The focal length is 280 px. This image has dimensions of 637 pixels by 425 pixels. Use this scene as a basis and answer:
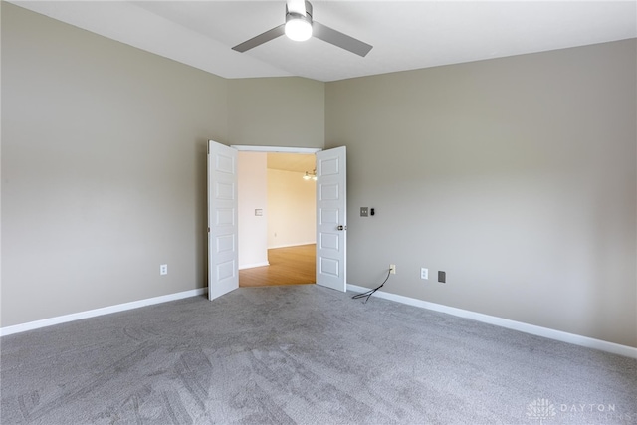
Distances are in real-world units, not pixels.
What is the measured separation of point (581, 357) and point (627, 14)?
8.92ft

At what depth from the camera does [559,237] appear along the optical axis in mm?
2629

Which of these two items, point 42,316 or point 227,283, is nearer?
point 42,316

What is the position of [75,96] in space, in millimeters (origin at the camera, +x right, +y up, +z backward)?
(-2550, 1220, -2951)

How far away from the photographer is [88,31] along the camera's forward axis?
9.89ft

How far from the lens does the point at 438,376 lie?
6.69 ft

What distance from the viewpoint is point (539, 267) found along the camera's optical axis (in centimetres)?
272

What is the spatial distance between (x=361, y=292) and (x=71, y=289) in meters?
3.37

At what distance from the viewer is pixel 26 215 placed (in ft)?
8.91

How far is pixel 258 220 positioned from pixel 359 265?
2.79 meters

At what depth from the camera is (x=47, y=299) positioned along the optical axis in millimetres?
2840

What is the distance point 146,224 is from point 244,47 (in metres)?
2.38

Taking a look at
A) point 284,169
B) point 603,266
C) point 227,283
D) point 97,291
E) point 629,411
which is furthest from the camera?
point 284,169

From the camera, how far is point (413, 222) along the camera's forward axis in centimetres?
349

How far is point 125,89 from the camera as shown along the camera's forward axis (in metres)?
3.26

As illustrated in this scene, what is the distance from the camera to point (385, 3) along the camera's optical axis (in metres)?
2.31

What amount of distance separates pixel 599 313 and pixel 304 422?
8.93 feet

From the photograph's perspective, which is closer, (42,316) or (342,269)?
(42,316)

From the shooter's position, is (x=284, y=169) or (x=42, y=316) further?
(x=284, y=169)

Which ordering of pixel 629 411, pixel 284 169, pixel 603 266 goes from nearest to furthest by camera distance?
pixel 629 411
pixel 603 266
pixel 284 169

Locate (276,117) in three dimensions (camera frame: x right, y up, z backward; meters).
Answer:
(-0.63, 1.40, -4.18)

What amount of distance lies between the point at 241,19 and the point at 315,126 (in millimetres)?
1846

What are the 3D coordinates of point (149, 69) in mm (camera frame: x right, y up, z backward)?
(-2056, 1746, -3432)
